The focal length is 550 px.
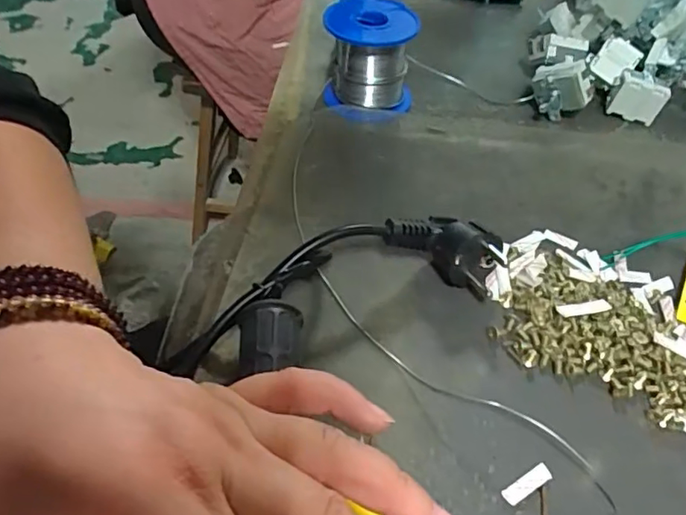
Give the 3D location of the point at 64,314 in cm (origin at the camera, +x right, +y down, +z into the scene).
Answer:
(-9.0, 1.8, 18.9)

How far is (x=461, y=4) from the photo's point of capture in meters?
0.544

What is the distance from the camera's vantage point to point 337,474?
174 mm

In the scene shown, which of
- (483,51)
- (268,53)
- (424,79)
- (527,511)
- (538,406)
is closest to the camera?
(527,511)

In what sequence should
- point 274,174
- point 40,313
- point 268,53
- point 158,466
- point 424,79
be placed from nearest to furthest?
point 158,466 < point 40,313 < point 274,174 < point 424,79 < point 268,53

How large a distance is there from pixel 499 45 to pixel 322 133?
0.217m

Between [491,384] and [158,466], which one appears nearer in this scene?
[158,466]

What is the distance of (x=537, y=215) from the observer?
1.111 feet

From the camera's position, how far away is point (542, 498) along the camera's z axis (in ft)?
0.729

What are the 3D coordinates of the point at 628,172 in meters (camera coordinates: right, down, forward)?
(0.197, -0.058, 0.362)

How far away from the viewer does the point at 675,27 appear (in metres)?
0.414

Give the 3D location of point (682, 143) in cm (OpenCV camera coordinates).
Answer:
(25.4, -8.5, 38.9)

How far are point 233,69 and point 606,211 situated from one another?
2.399 ft

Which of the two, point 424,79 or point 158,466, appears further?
point 424,79

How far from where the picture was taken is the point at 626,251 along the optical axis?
0.988 feet

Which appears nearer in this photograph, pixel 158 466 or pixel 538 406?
pixel 158 466

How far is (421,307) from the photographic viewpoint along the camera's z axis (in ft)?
0.939

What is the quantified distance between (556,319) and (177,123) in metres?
1.629

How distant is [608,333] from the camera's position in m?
0.269

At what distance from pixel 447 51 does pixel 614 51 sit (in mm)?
144

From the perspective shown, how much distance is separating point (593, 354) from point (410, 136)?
0.194 metres

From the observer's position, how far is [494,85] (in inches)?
17.40

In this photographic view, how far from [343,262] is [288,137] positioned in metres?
0.119
